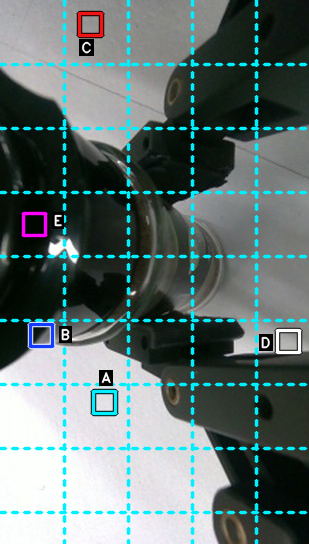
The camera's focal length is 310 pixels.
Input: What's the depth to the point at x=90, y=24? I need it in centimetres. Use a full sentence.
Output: As far as I can tell, the point at x=90, y=24 is 15.7 cm from the camera.
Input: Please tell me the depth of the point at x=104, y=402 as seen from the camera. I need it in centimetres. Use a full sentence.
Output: Relative to the camera, the point at x=104, y=402 sits at a depth of 14.8 cm.
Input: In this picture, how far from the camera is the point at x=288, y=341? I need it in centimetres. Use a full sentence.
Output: Along the camera's viewing axis, the point at x=288, y=341 is 11.8 cm out.
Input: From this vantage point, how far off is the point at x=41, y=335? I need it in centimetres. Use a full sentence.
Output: Relative to the camera, the point at x=41, y=335 sits at a depth of 3.3 cm.
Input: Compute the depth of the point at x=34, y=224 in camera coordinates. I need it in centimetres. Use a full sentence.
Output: The point at x=34, y=224 has a depth from the camera of 3.2 cm.
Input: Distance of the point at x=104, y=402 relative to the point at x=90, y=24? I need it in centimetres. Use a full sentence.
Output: Going straight from the point at x=90, y=24 to the point at x=104, y=402 covers 19.0 cm.
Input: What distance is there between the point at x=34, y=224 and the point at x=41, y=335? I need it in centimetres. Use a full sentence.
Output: Measured point to point, the point at x=34, y=224 and the point at x=41, y=335 are 1.2 cm apart.
